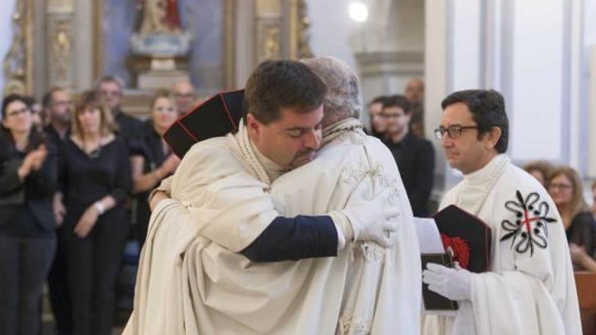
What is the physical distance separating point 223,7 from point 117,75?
4.69 feet

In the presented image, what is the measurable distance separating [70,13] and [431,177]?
20.5 feet

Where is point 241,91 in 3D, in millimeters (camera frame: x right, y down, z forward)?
(-149, -201, 3139)

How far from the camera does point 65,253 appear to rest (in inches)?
304

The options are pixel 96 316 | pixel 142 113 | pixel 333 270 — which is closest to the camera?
pixel 333 270

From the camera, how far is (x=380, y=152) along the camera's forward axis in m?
3.06

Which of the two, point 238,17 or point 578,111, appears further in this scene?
point 238,17

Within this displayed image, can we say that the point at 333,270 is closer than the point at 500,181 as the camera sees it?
Yes

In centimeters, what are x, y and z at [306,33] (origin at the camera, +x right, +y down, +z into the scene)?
(10, -146, 1299)

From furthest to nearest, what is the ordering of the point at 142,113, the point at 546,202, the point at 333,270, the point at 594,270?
the point at 142,113
the point at 594,270
the point at 546,202
the point at 333,270

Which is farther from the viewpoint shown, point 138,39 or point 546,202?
point 138,39

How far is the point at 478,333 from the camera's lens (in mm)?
3822

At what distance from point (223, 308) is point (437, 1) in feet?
18.9

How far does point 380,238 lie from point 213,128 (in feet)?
1.82

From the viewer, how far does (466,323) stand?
12.6 feet

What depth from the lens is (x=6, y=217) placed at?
7218 mm

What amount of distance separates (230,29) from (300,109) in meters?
10.8

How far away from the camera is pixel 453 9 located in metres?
8.09

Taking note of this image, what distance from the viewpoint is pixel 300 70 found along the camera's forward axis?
280cm

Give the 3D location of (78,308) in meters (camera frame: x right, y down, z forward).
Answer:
(-1.42, 0.91, 7.67)

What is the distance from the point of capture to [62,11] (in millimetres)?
12937

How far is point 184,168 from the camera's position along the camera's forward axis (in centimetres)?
302

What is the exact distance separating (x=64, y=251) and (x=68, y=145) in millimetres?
688
